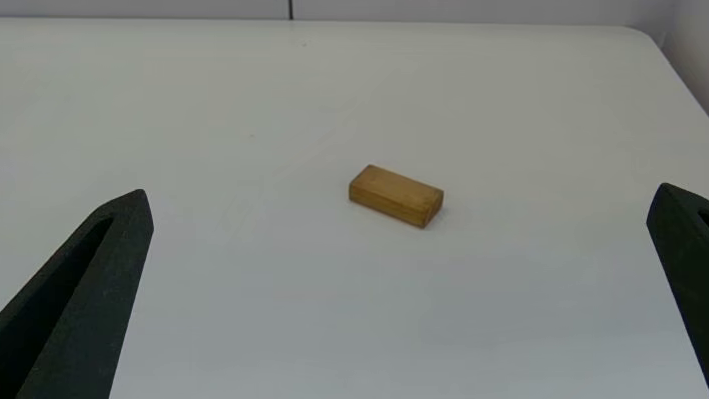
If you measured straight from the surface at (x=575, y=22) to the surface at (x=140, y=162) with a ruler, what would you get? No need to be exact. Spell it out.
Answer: Forty-seven centimetres
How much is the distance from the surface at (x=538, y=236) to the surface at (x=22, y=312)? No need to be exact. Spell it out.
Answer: Thirty-seven centimetres
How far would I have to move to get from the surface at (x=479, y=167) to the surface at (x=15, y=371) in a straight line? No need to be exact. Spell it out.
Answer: Forty-three centimetres
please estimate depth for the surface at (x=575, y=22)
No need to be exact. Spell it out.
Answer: Sixty-nine centimetres
